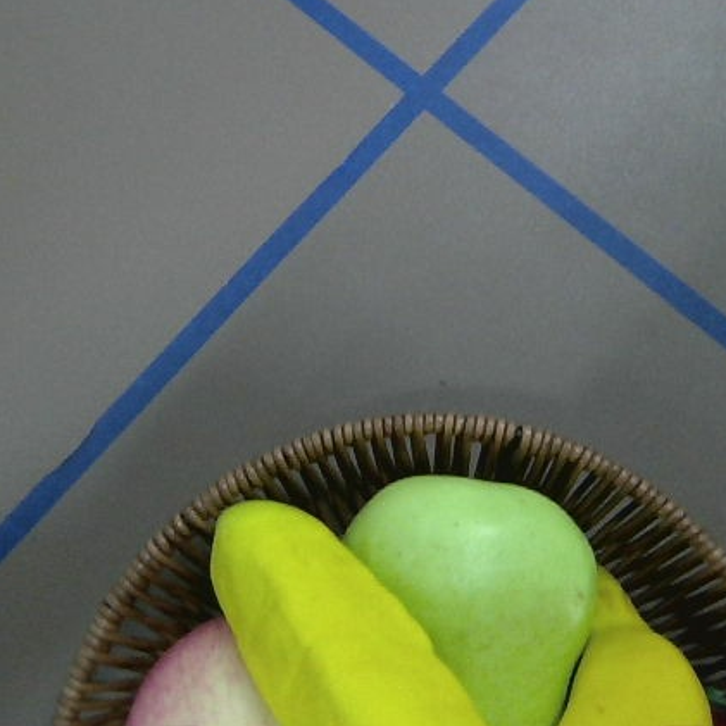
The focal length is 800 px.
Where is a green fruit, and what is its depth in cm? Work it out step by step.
Location: (469, 582)
Edges: (416, 476), (571, 675)
Span in pixels = sqrt((571 - 416)^2 + (675 - 476)^2) = 252 px
Actual span: about 6.8 cm
Depth = focal length * actual span / span in pixels = 800 * 6.8 / 252 = 21.6 cm
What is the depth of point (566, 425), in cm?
29.1
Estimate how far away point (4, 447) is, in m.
0.296
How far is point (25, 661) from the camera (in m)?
0.283
